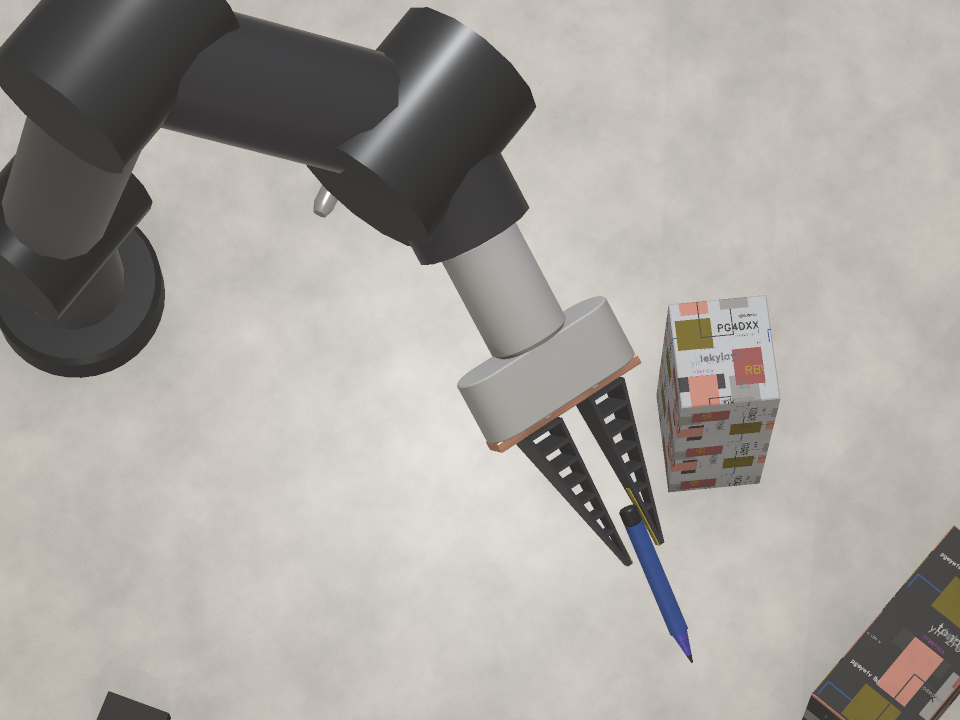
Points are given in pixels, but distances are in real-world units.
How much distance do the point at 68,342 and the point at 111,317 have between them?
0.035 metres

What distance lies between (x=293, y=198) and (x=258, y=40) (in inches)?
23.59

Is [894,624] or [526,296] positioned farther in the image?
[894,624]

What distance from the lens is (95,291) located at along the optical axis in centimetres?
225.8

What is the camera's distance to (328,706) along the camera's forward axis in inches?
88.65

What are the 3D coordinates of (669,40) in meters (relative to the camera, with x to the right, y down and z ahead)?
(0.140, -0.237, 2.415)

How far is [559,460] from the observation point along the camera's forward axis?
190.3 centimetres

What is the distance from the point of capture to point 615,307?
2346 mm

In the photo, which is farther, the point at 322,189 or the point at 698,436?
the point at 322,189

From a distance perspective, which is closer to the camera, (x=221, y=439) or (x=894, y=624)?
(x=894, y=624)

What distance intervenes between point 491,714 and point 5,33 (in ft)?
2.066

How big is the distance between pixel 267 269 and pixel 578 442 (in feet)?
0.851

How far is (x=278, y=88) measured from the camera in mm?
1780

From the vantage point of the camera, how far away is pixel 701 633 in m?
2.267

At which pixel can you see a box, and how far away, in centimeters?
(717, 393), 212.4 centimeters

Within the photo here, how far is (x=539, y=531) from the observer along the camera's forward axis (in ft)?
7.519

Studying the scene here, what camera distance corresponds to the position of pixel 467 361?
2.334 meters

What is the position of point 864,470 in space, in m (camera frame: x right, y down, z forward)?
(0.272, 0.078, 2.304)
